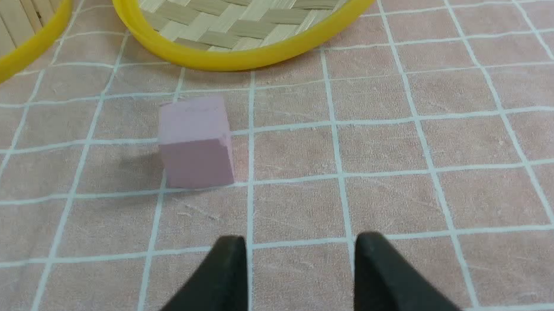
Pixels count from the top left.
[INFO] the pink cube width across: 36 mm
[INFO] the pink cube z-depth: 265 mm
